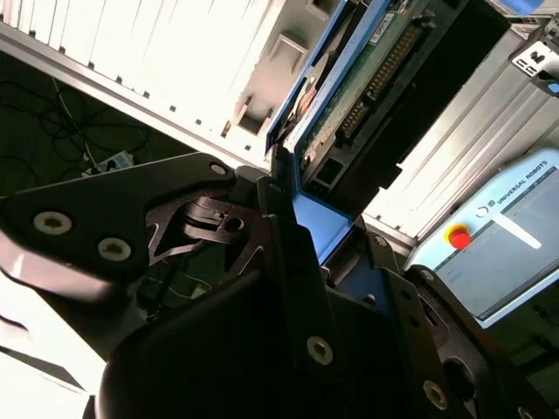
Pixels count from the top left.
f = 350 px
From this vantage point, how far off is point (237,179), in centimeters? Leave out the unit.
12.1
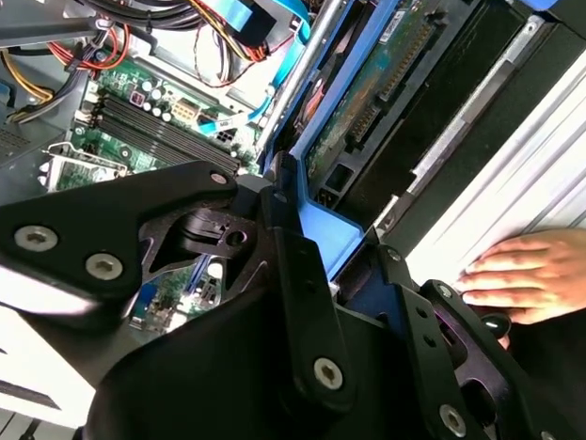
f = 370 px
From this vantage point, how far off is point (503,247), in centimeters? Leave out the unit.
40.3
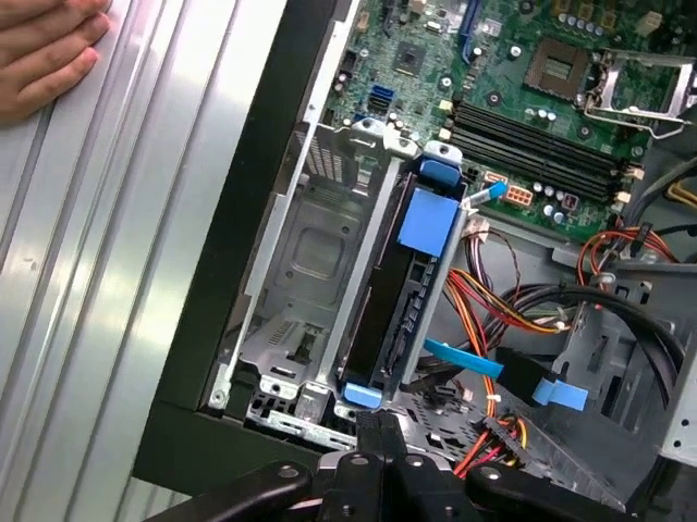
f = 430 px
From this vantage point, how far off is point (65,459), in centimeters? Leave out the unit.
35.5
